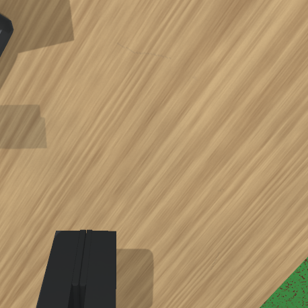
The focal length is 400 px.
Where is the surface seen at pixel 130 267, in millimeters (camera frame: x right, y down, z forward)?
(-15, 74, 263)

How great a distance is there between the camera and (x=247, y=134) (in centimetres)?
24.0

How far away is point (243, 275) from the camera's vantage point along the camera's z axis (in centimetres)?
27.9

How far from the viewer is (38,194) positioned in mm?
235

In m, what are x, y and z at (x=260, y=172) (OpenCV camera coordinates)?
(0.064, 0.011, 0.251)

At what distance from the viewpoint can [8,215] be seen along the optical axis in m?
0.237

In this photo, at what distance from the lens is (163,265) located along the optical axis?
267mm

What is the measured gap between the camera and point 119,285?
0.268m

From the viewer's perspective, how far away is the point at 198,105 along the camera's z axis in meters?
0.229

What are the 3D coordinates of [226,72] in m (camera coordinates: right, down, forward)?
(0.040, -0.045, 0.225)

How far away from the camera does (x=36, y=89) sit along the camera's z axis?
21.2cm

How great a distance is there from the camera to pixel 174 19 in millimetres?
210
